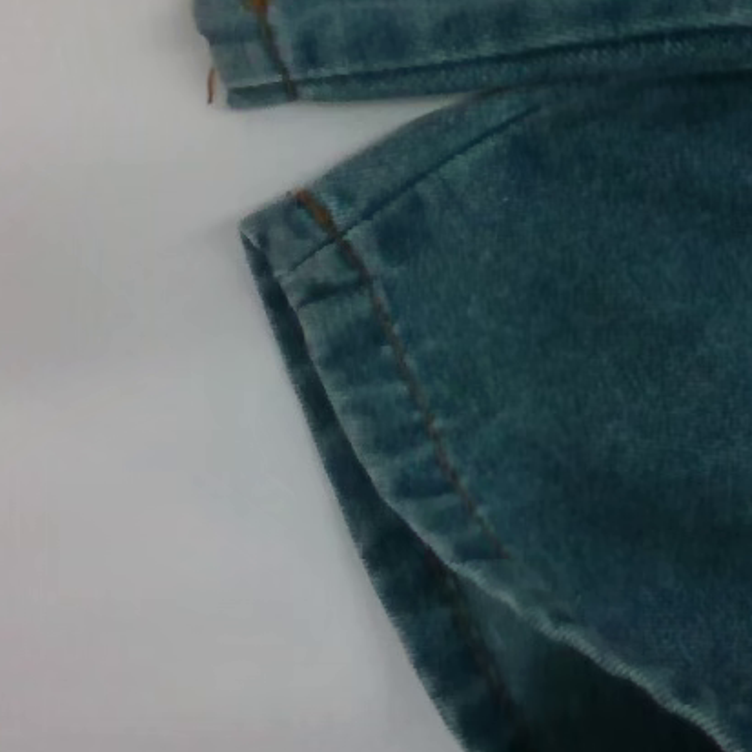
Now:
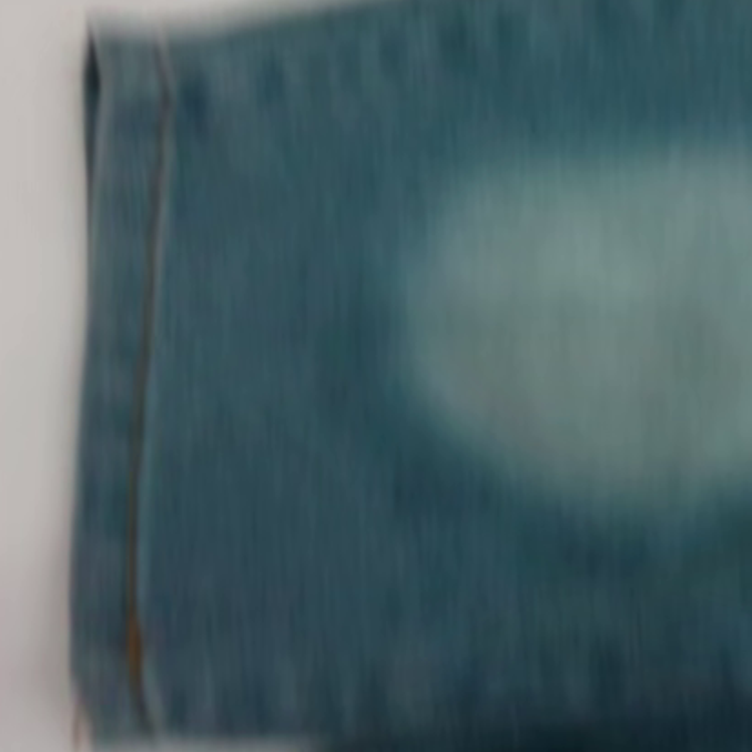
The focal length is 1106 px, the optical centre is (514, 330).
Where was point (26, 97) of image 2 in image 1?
out of view
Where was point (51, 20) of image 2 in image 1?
out of view
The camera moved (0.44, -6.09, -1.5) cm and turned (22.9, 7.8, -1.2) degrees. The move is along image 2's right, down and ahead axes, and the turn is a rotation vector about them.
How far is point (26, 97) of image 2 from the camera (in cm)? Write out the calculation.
In image 1: out of view, so can't triangulate
Estimated depth ≈ 33.4 cm
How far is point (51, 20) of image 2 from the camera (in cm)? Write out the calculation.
In image 1: out of view, so can't triangulate
Estimated depth ≈ 34.5 cm
